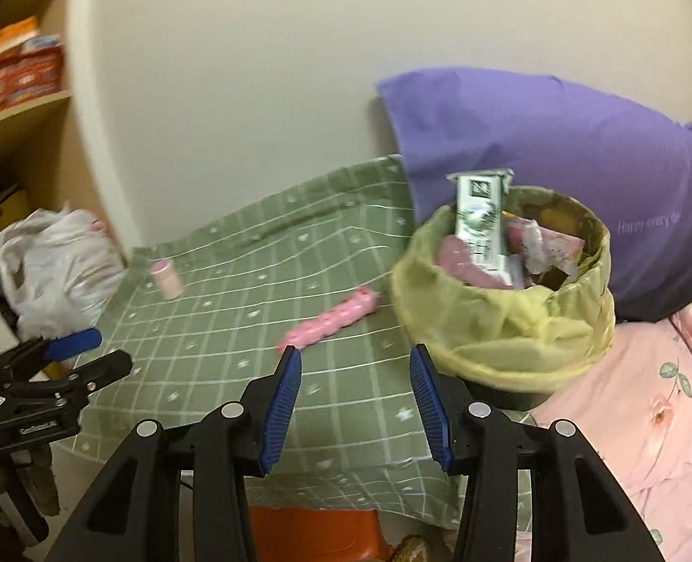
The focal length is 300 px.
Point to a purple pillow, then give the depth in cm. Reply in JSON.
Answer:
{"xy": [557, 167], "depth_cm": 36.2}

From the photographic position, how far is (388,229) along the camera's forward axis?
1.658ft

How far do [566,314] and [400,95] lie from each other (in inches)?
15.46

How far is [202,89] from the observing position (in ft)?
1.34

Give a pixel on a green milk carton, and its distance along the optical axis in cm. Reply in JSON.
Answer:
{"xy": [480, 224], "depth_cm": 30.7}

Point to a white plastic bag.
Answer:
(50, 273)

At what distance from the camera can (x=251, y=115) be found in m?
0.45

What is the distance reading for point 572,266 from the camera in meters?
0.23

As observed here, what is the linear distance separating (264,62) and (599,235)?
1.782ft

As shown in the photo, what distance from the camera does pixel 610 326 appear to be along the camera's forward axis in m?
0.20

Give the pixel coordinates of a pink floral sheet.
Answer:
[654,389]

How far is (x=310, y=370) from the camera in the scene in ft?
1.14

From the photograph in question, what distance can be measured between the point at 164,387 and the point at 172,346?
8.1 centimetres

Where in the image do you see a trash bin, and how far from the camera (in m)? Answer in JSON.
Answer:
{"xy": [505, 331], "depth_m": 0.214}

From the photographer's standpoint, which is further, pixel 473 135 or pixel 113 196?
pixel 113 196

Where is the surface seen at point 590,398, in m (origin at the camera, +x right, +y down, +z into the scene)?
(0.412, 0.200, 0.350)

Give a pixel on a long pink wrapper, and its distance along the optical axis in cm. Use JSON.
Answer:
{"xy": [328, 318], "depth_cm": 38.4}

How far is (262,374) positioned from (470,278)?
0.27 metres

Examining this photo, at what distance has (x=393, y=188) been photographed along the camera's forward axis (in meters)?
0.48

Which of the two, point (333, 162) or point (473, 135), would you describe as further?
point (333, 162)

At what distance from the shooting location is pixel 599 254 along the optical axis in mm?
206

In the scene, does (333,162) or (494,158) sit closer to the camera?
(494,158)

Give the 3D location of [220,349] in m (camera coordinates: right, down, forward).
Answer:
(-0.180, 0.098, 0.392)
